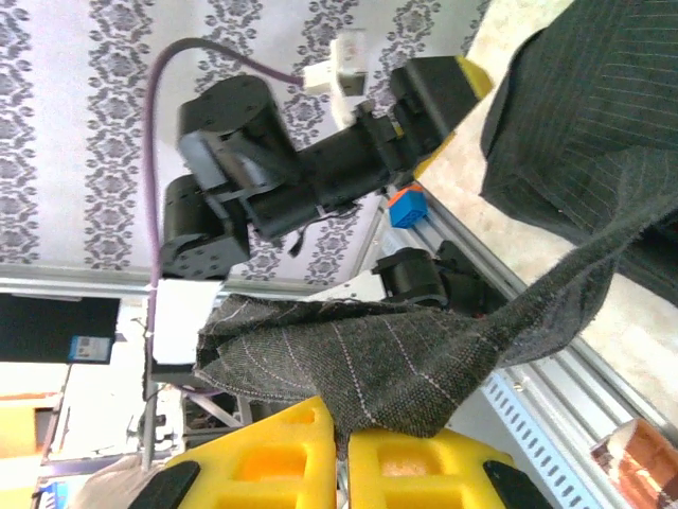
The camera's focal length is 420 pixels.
Would you say pixel x=482, y=125 is behind pixel x=667, y=332, depth-wise, from the camera's view? Answer yes or no.
Yes.
How far does the camera sit from pixel x=322, y=233, in centimeters?
82.4
Which would the camera see as farther away: pixel x=114, y=217 or pixel x=106, y=355?
pixel x=106, y=355
Can you tell how far pixel x=81, y=186 is from the camera, in centimeters?
62.6
Tell me the distance between the camera and pixel x=277, y=476. In centimeters, please.
7.1
Could you tell me how far apart pixel x=114, y=217 and pixel x=81, y=186 really are, in centimeters?
6.9
